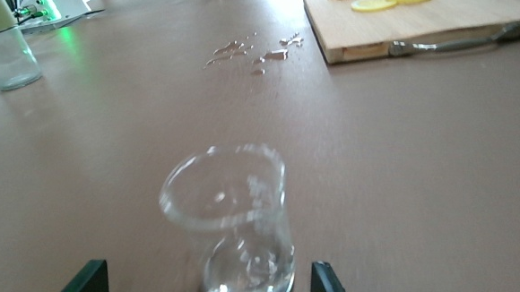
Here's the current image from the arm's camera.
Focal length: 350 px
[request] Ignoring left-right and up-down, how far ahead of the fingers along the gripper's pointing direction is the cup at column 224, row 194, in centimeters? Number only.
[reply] 6.0
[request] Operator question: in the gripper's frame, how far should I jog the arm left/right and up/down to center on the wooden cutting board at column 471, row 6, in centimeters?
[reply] 27.5 right, 18.5 up
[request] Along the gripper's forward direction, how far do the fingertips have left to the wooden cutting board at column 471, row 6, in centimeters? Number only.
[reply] 23.9
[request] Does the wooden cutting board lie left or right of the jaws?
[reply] right
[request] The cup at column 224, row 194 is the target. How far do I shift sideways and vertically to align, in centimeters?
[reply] 0.5 right, 2.0 up
